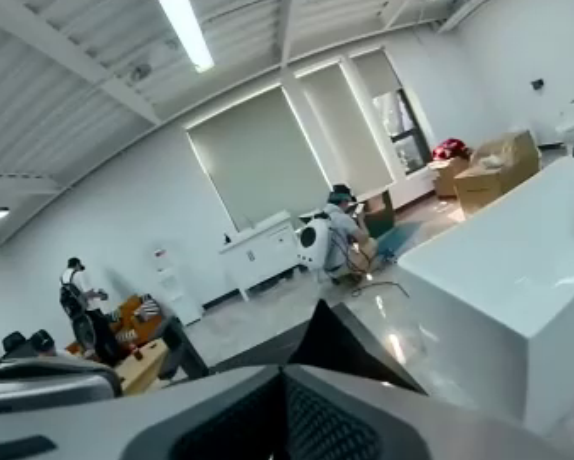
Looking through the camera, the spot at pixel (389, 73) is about 3.8 m away.
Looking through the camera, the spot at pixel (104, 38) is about 1.6 m away.
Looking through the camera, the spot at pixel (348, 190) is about 2.4 m away.
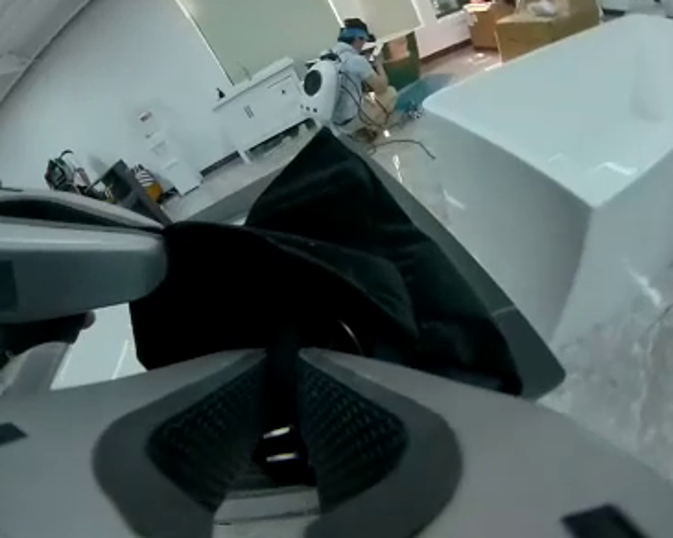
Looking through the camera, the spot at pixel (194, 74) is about 2.5 m away.
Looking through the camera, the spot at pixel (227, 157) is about 3.3 m away.
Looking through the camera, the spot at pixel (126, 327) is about 0.5 m away.
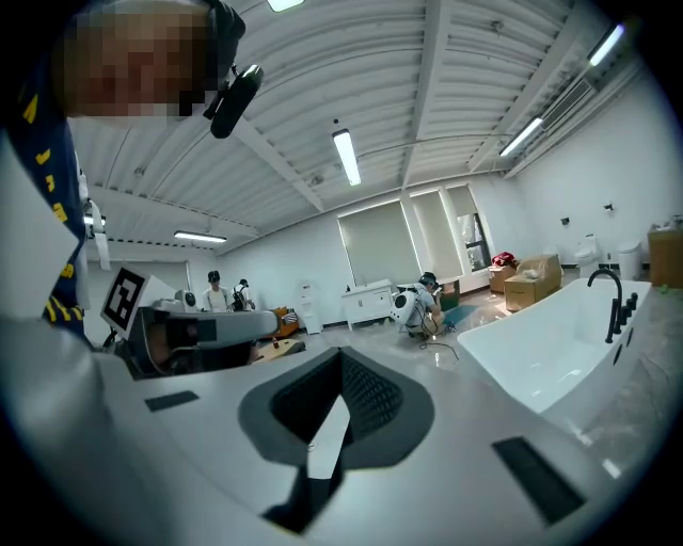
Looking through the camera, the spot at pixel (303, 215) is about 3.8 m away.
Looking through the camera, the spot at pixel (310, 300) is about 3.8 m away.
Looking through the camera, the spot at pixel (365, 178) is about 3.1 m away.
